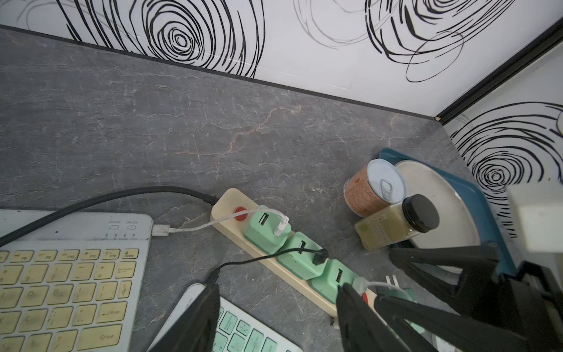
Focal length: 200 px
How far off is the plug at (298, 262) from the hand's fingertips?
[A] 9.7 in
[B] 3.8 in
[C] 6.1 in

B

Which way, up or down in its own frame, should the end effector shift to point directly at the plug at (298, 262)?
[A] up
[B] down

B

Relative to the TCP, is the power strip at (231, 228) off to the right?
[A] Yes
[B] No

B

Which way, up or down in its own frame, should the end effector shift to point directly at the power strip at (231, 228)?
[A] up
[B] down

B

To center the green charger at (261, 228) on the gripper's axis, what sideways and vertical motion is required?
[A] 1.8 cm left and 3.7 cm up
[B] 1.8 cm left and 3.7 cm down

B

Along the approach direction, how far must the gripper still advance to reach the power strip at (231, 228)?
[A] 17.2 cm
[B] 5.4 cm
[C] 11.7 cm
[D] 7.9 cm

C

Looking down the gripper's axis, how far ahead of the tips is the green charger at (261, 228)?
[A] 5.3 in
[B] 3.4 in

B

